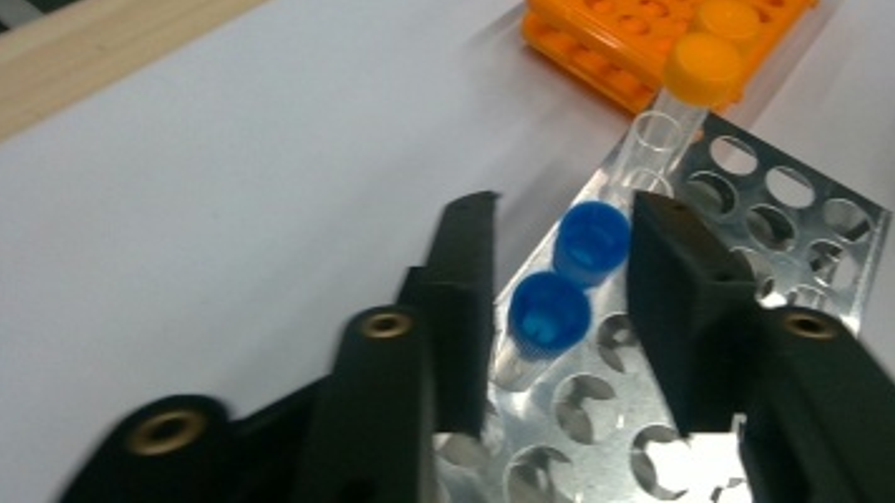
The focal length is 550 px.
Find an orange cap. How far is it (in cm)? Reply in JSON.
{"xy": [702, 66], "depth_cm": 15.5}
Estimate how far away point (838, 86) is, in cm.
36.2
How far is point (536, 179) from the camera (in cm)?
28.4
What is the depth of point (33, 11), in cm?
115.7
